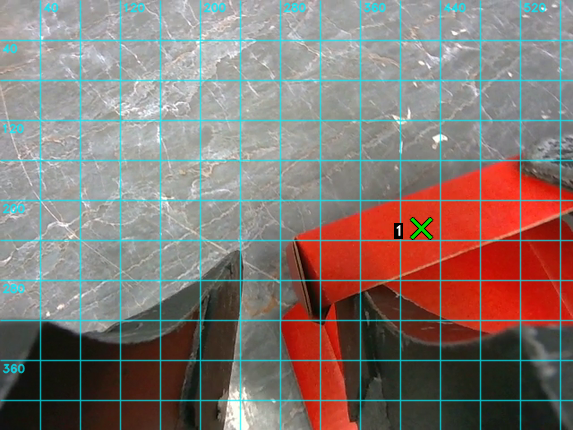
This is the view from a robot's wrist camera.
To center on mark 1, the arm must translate right.
